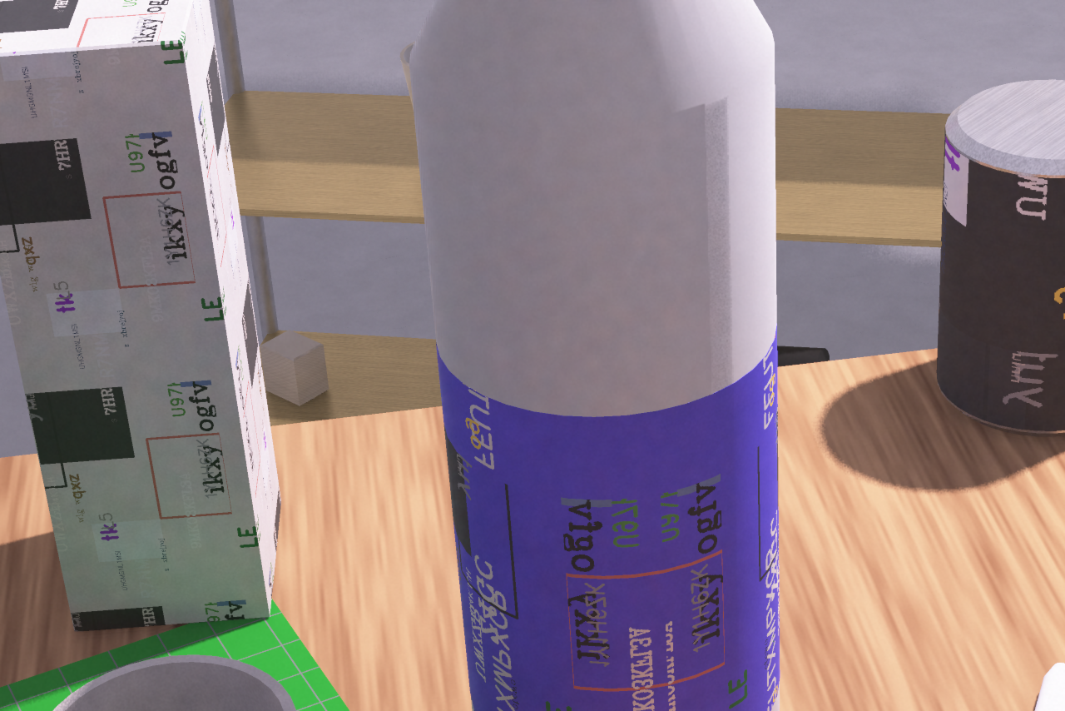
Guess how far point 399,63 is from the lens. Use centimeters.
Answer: 329 centimeters
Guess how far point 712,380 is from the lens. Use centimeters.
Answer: 54 centimeters
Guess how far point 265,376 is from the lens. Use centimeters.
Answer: 200 centimeters
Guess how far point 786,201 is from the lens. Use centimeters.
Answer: 173 centimeters
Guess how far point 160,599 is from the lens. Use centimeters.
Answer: 73 centimeters
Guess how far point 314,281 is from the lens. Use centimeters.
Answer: 272 centimeters
